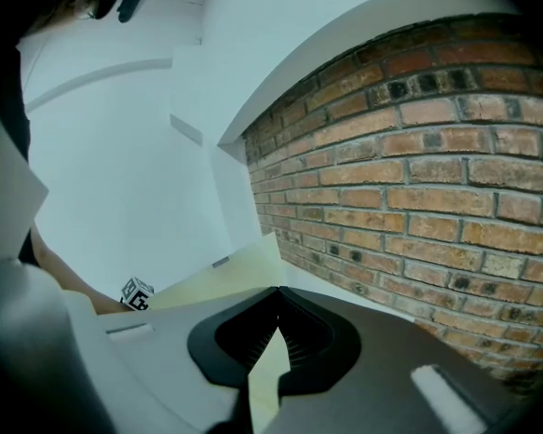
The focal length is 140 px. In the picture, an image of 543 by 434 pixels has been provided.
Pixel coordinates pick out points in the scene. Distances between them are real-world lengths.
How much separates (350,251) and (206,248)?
0.769 metres

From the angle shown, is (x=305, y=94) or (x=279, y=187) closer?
(x=305, y=94)

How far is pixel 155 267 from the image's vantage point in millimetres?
666

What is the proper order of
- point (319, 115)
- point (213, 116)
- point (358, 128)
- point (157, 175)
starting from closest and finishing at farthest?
point (358, 128), point (319, 115), point (213, 116), point (157, 175)

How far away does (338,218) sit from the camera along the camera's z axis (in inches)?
15.58

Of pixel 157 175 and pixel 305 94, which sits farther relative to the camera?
pixel 157 175

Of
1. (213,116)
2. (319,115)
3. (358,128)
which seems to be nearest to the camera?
(358,128)

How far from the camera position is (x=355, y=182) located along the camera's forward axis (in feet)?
1.063

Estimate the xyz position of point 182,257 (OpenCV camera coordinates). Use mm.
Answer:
(-528, 234, 739)

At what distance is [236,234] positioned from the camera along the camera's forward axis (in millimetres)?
809

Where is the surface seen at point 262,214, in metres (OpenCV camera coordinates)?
(-0.054, -0.014, 0.802)

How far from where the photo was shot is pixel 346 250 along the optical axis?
15.70 inches

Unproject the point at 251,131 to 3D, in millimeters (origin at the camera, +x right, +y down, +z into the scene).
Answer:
(-103, -433, 653)

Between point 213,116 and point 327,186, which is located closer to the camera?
point 327,186

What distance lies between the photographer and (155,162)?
2.083ft

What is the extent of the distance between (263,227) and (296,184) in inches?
15.81

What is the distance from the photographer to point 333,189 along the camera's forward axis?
385mm

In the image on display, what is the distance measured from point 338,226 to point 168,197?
2.774 ft

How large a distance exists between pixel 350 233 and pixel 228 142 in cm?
74.3

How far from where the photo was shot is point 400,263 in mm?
261

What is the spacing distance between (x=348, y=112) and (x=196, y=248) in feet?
3.045

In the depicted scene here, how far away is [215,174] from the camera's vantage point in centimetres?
72.2

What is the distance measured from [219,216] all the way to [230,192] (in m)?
0.160
